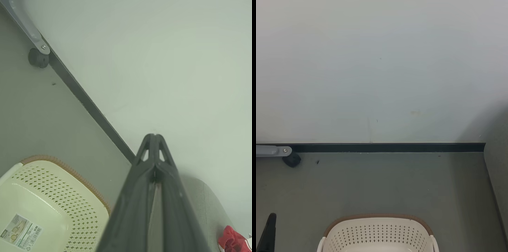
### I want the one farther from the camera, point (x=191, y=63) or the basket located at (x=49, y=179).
point (x=191, y=63)

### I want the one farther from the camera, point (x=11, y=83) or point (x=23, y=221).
point (x=11, y=83)

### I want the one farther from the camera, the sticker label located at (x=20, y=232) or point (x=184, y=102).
point (x=184, y=102)

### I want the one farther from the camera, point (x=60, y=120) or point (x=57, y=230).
point (x=60, y=120)

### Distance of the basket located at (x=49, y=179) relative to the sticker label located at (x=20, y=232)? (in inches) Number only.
6

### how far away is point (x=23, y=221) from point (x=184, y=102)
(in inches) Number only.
24

